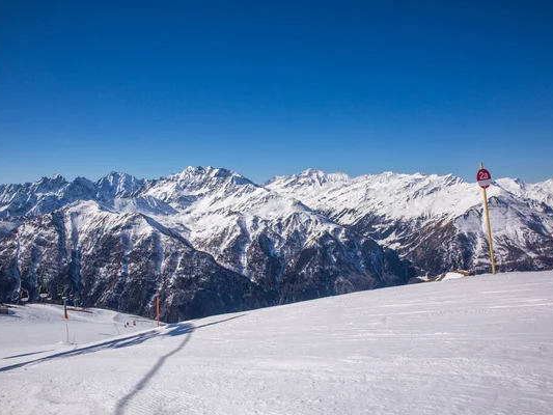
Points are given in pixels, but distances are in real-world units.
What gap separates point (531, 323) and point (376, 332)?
175 inches

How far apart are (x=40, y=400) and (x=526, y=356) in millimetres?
10304

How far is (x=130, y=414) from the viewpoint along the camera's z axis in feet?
22.3

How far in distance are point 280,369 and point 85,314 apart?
218 feet

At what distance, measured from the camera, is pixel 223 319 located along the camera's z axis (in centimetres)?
2620

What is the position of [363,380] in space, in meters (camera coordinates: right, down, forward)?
(1.74, 3.46, 7.59)

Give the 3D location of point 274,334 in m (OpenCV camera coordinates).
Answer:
(-0.08, 5.03, 15.04)

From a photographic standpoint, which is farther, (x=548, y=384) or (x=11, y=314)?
(x=11, y=314)

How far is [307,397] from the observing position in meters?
6.88

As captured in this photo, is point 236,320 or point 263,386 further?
point 236,320

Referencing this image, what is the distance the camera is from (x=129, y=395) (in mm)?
7945

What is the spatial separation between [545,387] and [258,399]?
4.84 m

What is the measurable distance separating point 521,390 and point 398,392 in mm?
1942

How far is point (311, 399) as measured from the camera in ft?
22.2

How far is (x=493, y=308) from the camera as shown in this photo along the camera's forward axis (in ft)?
44.0

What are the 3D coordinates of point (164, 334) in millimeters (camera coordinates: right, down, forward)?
(-6395, 7280, 21856)

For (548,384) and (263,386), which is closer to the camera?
(548,384)

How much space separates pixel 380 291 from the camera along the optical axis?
2553 cm

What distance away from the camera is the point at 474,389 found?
6.45 metres

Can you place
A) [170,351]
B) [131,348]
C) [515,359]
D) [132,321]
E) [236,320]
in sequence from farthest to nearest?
[132,321]
[236,320]
[131,348]
[170,351]
[515,359]

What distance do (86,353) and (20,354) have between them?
14.5ft

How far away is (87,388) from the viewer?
890 centimetres

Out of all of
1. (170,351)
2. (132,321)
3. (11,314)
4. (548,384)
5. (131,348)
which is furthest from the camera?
(132,321)
